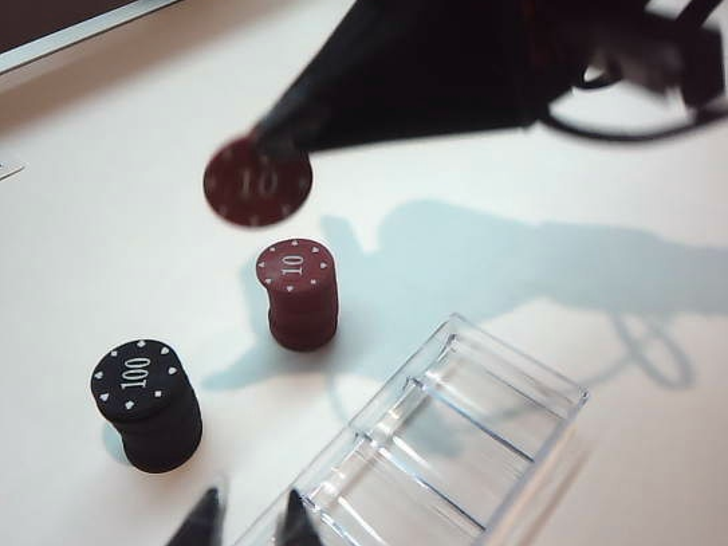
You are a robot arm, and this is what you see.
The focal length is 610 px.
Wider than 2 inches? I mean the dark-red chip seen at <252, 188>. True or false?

False

